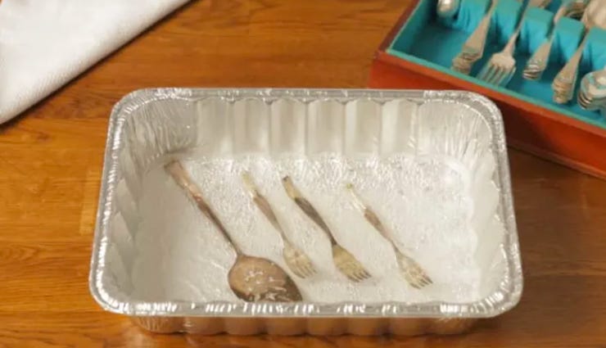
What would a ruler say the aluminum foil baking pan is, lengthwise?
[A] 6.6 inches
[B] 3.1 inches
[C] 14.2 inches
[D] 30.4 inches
[C] 14.2 inches
